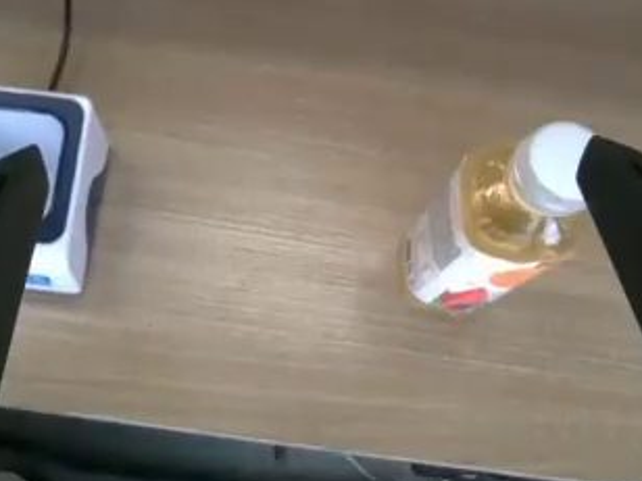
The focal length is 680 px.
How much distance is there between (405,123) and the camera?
50.6 centimetres

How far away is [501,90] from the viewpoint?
52.9cm

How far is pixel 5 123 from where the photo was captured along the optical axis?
0.382 meters

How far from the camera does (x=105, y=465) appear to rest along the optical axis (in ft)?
3.449

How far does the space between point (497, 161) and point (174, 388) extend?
238mm

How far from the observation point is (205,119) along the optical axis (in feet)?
1.570

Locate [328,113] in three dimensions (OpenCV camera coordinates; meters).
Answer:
(0.005, -0.095, 0.498)

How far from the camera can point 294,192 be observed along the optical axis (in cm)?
47.6

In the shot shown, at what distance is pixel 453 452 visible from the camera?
0.447m

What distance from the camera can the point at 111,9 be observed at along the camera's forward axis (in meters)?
0.490

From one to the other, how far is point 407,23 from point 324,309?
0.786 feet

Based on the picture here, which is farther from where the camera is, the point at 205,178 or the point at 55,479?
the point at 55,479

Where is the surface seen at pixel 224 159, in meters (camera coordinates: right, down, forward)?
(-0.069, -0.059, 0.473)

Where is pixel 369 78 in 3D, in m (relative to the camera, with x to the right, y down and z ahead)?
(0.037, -0.125, 0.512)

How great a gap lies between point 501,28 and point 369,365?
0.962ft

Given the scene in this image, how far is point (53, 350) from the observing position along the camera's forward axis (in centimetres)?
41.5

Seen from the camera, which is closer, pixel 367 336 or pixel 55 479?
pixel 367 336

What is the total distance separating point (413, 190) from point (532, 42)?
17.0cm

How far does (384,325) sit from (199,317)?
124 millimetres

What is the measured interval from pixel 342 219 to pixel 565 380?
183 millimetres

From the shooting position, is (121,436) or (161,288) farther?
(121,436)
